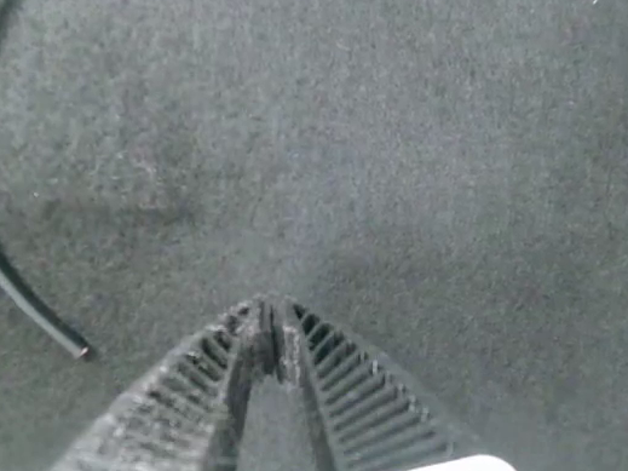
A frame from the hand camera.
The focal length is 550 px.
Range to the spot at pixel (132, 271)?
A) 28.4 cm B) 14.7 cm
B
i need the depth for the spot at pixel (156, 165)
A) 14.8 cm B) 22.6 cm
A
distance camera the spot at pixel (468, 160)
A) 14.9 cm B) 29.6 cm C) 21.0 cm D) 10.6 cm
A
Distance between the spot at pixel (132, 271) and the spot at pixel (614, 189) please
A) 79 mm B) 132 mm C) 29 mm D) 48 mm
B
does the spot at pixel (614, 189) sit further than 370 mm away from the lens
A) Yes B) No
B
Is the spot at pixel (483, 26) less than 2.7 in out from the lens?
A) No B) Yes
A
